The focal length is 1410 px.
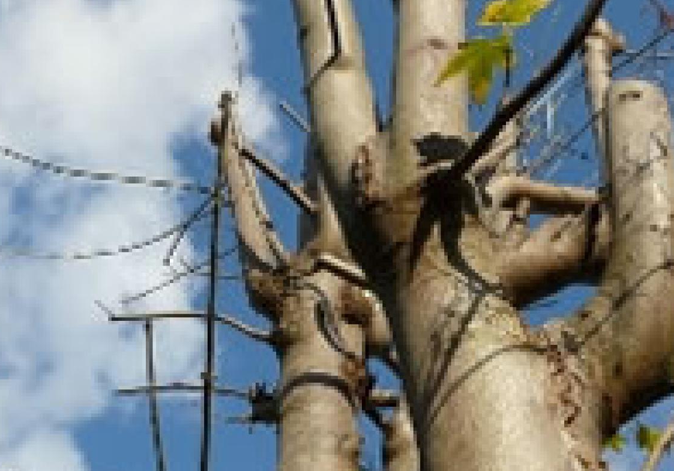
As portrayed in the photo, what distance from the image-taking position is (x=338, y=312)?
307 cm

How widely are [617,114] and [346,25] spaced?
38cm

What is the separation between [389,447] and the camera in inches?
119

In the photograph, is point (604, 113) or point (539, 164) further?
point (539, 164)

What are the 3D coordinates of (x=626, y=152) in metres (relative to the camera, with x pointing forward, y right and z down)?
(1.78, 0.37, -0.11)

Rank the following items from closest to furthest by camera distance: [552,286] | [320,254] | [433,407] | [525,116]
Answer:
[433,407]
[552,286]
[525,116]
[320,254]

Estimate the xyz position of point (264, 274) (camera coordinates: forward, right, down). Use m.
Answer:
(3.12, -0.16, 0.09)

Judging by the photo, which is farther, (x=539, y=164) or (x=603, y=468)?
(x=539, y=164)

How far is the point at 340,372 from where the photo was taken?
2.89 m

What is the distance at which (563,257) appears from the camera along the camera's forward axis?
5.69 feet

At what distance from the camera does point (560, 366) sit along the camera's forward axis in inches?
62.3

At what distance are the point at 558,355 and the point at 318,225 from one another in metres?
1.55

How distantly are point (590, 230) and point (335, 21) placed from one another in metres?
0.43

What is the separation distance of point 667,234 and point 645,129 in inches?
7.1

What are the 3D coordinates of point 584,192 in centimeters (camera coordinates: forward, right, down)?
(265, 47, -8)

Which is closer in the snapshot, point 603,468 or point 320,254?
point 603,468

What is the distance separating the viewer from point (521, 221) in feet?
8.44

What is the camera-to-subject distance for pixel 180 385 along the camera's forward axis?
292 cm

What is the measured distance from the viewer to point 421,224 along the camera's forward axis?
1.57 m

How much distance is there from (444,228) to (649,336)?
28cm

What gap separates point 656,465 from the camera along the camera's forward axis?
1.72 meters

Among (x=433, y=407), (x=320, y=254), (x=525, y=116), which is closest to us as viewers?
(x=433, y=407)

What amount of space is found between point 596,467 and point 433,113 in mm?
445
